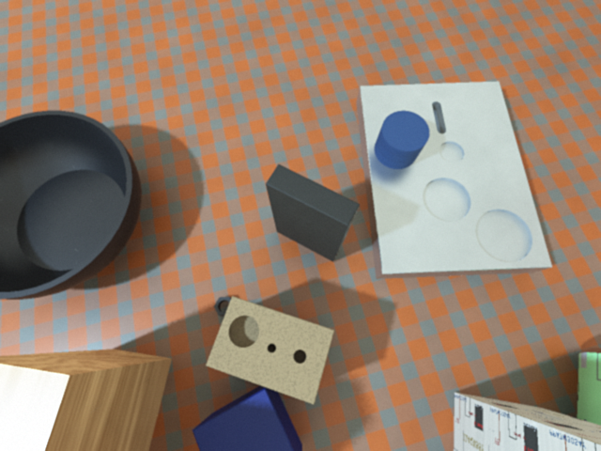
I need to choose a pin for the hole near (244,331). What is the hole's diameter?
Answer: 0.021 m.
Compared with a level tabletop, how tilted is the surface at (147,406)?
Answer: 90°.
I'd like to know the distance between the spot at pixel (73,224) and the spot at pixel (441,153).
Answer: 0.370 m.
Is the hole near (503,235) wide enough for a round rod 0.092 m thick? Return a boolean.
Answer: False
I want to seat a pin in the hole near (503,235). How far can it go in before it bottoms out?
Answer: 0.004 m.
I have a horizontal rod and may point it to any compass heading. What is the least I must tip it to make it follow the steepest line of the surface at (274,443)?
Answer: 0°.
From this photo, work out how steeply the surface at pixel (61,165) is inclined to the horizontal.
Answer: 40°.
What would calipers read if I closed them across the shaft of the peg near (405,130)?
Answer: 0.043 m.
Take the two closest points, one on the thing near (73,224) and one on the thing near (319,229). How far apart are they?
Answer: 0.118 m.
